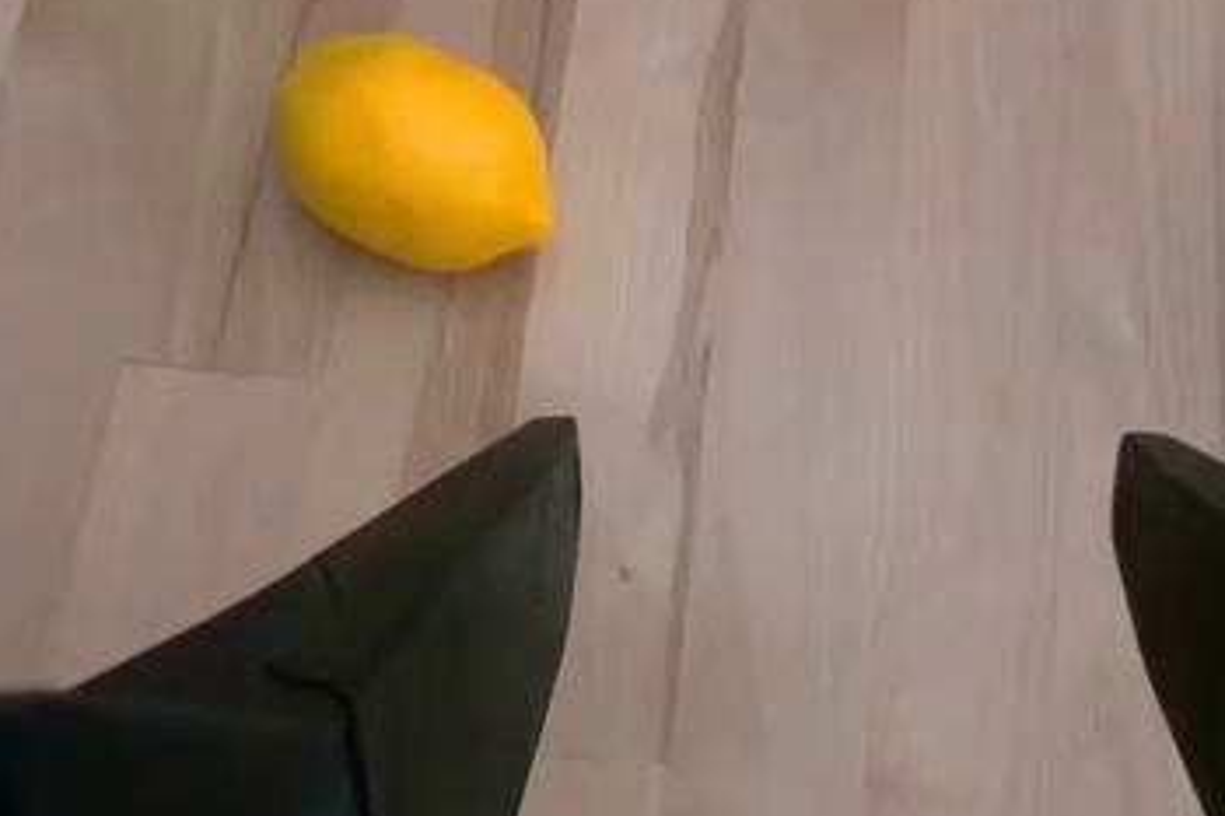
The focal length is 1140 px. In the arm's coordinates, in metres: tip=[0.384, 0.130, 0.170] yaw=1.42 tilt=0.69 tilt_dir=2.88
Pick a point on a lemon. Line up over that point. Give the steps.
Lemon: pixel (411, 131)
Going straight down, the gripper lands at: (735, 588)
Error right in the picture ≈ -0.076 m
Error up in the picture ≈ 0.094 m
Picture right, in the arm's axes = (cos(yaw), sin(yaw)) = (cos(1.42), sin(1.42)) = (0.150, 0.989)
Picture up, in the arm's axes = (-sin(yaw), cos(yaw)) = (-0.989, 0.150)
Move = error right × picture right + error up × picture up = -0.076 × (0.150, 0.989) + 0.094 × (-0.989, 0.150) = (-0.104, -0.061) m
New position = tip + move = (0.384, 0.130) + (-0.104, -0.061) = (0.280, 0.069) m
Length of the move = √((-0.104)² + (-0.061)²) = 0.121 m
Lined up before moving (within 0.02 m)? 0.121 ≥ 0.02, so no
